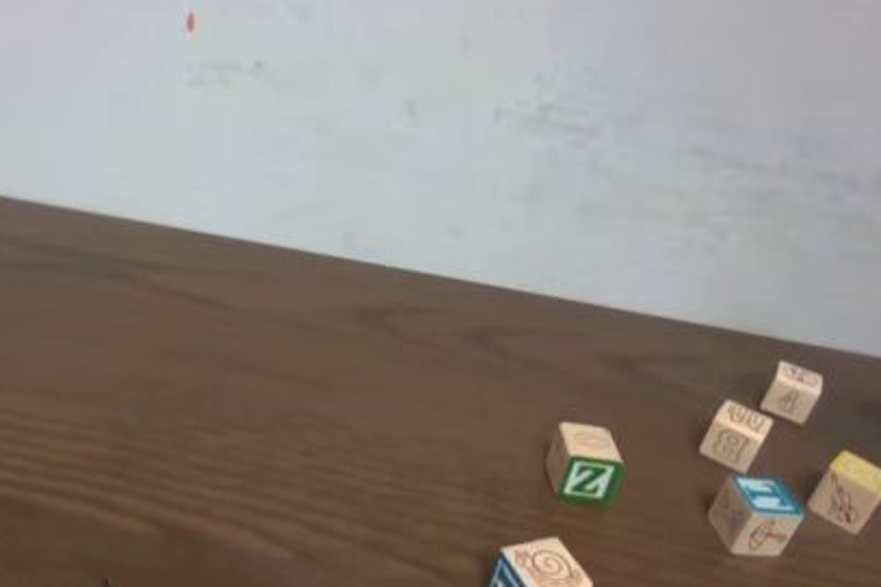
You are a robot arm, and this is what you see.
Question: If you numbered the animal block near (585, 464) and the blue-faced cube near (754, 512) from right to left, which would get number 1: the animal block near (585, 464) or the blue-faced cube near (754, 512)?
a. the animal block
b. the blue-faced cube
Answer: b. the blue-faced cube

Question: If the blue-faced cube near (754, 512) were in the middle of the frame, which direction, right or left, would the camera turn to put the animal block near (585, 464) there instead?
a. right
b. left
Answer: b. left

